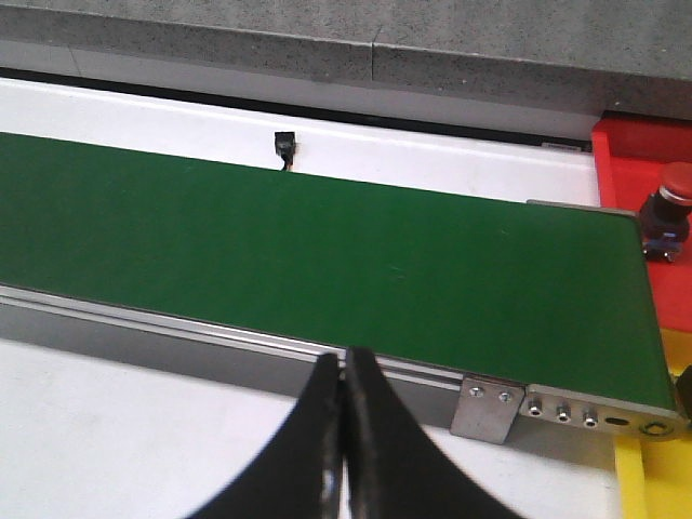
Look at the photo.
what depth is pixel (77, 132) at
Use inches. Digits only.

22.9

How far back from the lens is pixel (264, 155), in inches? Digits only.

21.6

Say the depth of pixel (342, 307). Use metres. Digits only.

0.326

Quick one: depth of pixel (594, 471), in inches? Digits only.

12.8

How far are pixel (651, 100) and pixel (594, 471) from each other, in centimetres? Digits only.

32.6

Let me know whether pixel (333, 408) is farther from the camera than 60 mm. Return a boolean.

True

